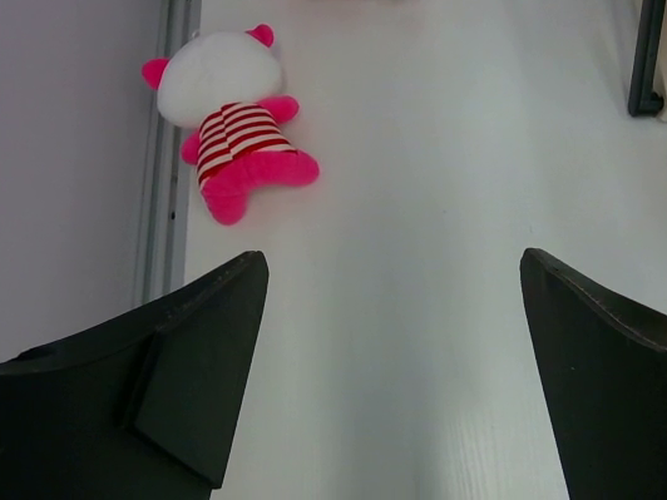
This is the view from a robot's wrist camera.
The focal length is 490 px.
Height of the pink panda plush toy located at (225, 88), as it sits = 7.9cm
